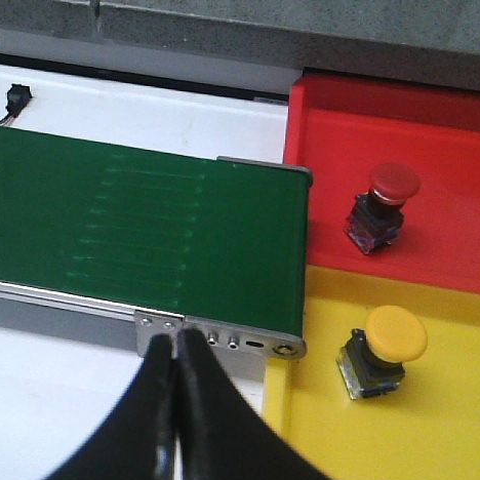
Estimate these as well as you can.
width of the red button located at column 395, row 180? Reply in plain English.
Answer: About 3.6 cm across.
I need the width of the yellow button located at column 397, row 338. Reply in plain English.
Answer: Maybe 3.6 cm.
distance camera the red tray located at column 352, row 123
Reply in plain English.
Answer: The depth is 54.8 cm.
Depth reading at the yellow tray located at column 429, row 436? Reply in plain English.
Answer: Estimated at 35.2 cm.
